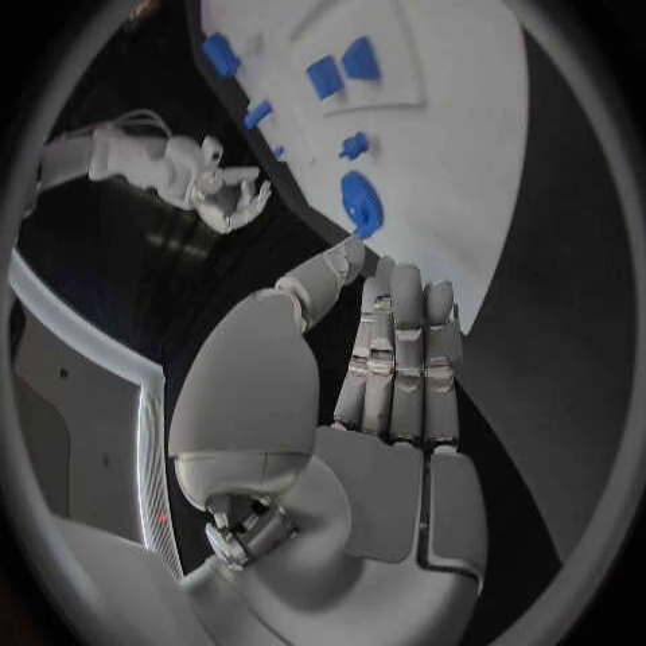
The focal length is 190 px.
1. what depth is the spot at pixel (260, 250) at
Use cm. Round it. Write numbers in words.
One hundred fourteen centimetres.
2. Depth reading at the spot at pixel (187, 294)? Use cm. Round it. Write numbers in words.
One hundred twenty-one centimetres.
3. Does the spot at pixel (470, 284) or the spot at pixel (193, 273) sit farther from the camera?
The spot at pixel (193, 273).
